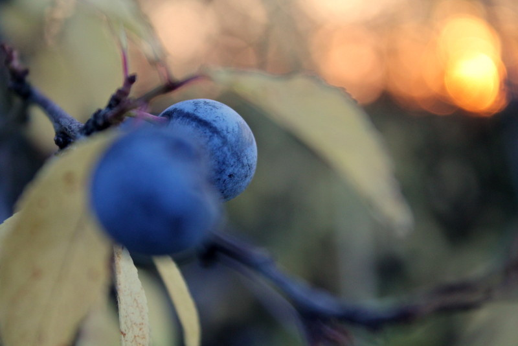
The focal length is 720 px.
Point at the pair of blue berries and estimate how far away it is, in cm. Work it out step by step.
Pixel: (173, 177)
Edges: (105, 230), (244, 121)
Apparent size = sqrt((244 - 105)^2 + (230 - 121)^2) = 177 px
Physical size ≈ 1.9 cm
Distance = focal length * physical size / apparent size = 720 * 1.9 / 177 = 7.7 cm
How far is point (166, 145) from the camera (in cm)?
7.7
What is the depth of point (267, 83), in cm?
9.4
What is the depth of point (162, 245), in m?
0.077
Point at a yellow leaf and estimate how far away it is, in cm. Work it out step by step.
Pixel: (328, 133)
Edges: (215, 69), (412, 217)
Apparent size = sqrt((412 - 215)^2 + (217 - 69)^2) = 246 px
Physical size ≈ 3.4 cm
Distance = focal length * physical size / apparent size = 720 * 3.4 / 246 = 10.0 cm
